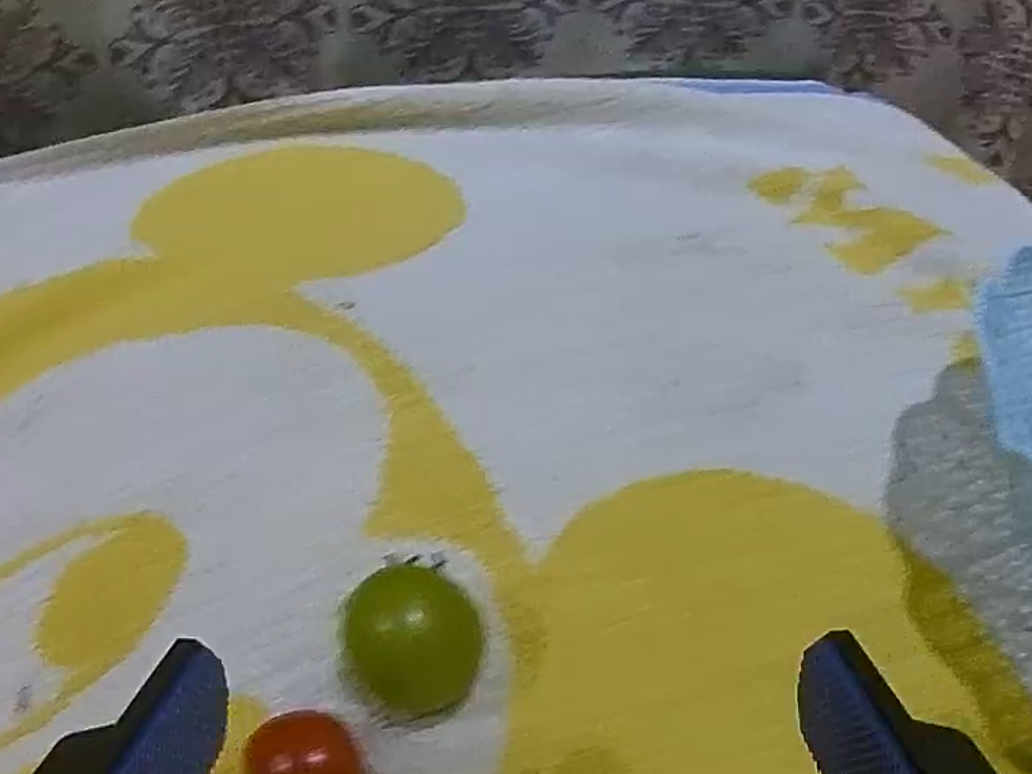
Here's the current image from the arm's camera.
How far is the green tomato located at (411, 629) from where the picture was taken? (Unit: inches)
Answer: Around 7.1 in
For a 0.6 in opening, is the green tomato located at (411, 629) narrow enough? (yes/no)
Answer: No
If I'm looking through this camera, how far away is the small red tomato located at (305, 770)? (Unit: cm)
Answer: Around 16.0 cm
